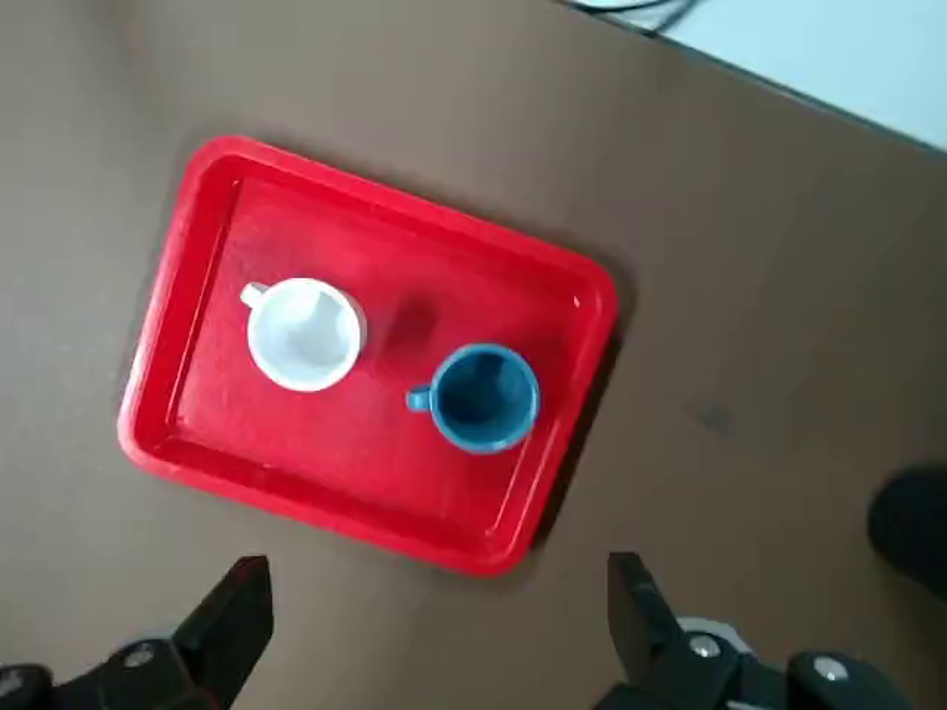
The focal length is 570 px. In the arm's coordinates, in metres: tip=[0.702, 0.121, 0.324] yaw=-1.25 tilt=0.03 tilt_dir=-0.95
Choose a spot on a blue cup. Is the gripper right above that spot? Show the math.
Blue cup: at (481, 395)
Going straight down, the gripper lands at: (455, 385)
Offset right in the image ≈ 0.020 m
Offset up in the image ≈ -0.009 m
Image right, in the arm's axes = (cos(yaw), sin(yaw)) = (cos(-1.25), sin(-1.25)) = (0.315, -0.949)
Image up, in the arm's axes = (-sin(yaw), cos(yaw)) = (0.949, 0.315)
Move = offset right · image right + offset up · image up = 0.020 · (0.315, -0.949) + (-0.009) · (0.949, 0.315) = (-0.002, -0.022) m
Goal = tip + move = (0.702, 0.121) + (-0.002, -0.022) = (0.700, 0.099) m
Distance to move = √((-0.002)² + (-0.022)²) = 0.022 m
Lined up (within 0.02 m)? 0.022 ≥ 0.02, so no
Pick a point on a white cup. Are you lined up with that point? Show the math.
White cup: at (307, 326)
Going straight down, the gripper lands at: (455, 385)
Offset right in the image ≈ -0.115 m
Offset up in the image ≈ 0.049 m
Image right, in the arm's axes = (cos(yaw), sin(yaw)) = (cos(-1.25), sin(-1.25)) = (0.315, -0.949)
Image up, in the arm's axes = (-sin(yaw), cos(yaw)) = (0.949, 0.315)
Move = offset right · image right + offset up · image up = -0.115 · (0.315, -0.949) + 0.049 · (0.949, 0.315) = (0.010, 0.125) m
Goal = tip + move = (0.702, 0.121) + (0.010, 0.125) = (0.712, 0.246) m
Distance to move = √(0.010² + 0.125²) = 0.125 m
Lined up (within 0.02 m)? 0.125 ≥ 0.02, so no
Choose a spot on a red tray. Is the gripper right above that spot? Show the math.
Red tray: at (341, 459)
Going straight down, the gripper lands at: (455, 385)
Offset right in the image ≈ -0.095 m
Offset up in the image ≈ -0.062 m
Image right, in the arm's axes = (cos(yaw), sin(yaw)) = (cos(-1.25), sin(-1.25)) = (0.315, -0.949)
Image up, in the arm's axes = (-sin(yaw), cos(yaw)) = (0.949, 0.315)
Move = offset right · image right + offset up · image up = -0.095 · (0.315, -0.949) + (-0.062) · (0.949, 0.315) = (-0.089, 0.071) m
Goal = tip + move = (0.702, 0.121) + (-0.089, 0.071) = (0.613, 0.192) m
Distance to move = √((-0.089)² + 0.071²) = 0.114 m
Lined up (within 0.02 m)? 0.114 ≥ 0.02, so no
